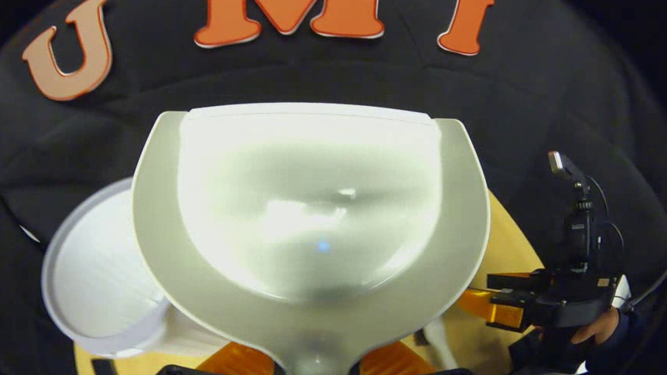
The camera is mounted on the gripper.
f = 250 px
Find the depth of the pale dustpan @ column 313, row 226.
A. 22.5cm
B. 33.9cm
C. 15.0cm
C. 15.0cm
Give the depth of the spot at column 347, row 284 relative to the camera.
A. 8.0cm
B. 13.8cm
B. 13.8cm
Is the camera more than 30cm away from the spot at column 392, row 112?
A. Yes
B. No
B. No
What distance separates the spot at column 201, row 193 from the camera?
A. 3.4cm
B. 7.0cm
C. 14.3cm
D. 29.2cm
C. 14.3cm
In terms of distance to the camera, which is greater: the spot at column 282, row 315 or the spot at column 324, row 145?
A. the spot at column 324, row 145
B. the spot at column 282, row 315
A. the spot at column 324, row 145
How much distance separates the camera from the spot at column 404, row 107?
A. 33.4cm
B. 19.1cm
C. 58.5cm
C. 58.5cm
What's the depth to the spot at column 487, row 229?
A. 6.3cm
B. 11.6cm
B. 11.6cm
